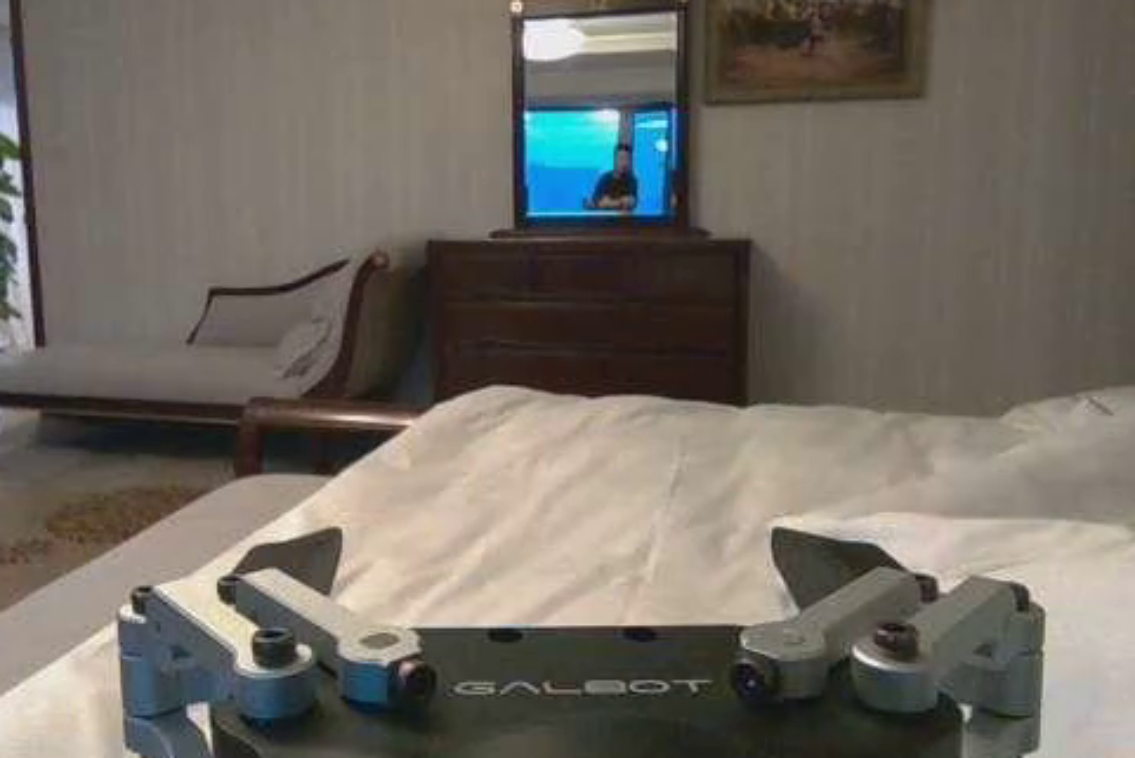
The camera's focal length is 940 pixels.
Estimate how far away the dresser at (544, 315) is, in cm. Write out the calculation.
Actual span ≈ 111.4 cm
Opposite edges: (429, 314), (745, 319)
Span in the image = √((745 - 429)² + (319 - 314)²) = 316 px
Depth = focal length · actual span / span in the image = 940 · 111.4 / 316 = 331.4 cm
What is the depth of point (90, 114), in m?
4.147
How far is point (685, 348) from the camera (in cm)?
321.0
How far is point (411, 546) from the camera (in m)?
1.052
